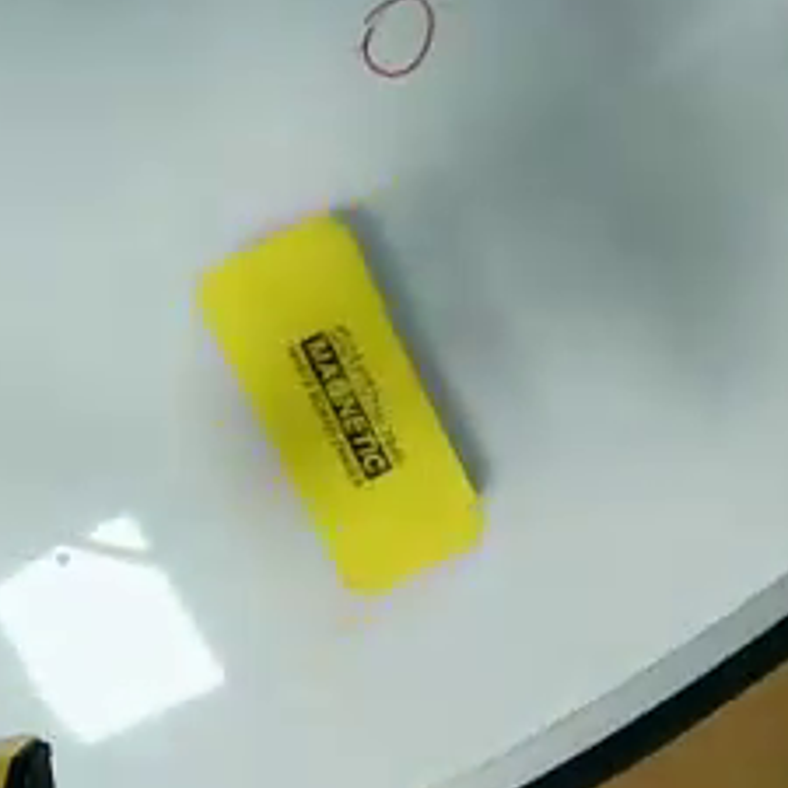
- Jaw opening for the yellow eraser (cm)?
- 4.8 cm
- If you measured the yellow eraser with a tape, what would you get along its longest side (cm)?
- 10.8 cm
